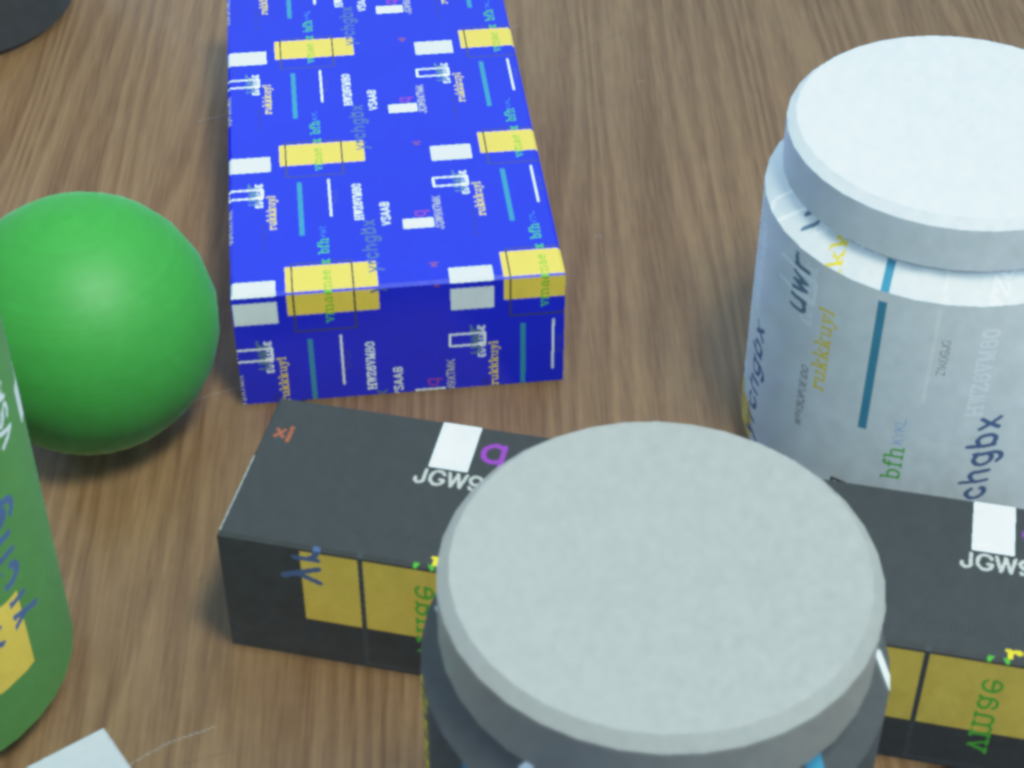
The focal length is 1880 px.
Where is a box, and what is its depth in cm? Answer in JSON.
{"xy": [385, 202], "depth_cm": 51.0}
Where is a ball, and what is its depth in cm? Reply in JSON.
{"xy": [103, 320], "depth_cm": 44.7}
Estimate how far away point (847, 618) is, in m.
0.28
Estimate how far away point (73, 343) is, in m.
0.45
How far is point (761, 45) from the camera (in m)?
0.64
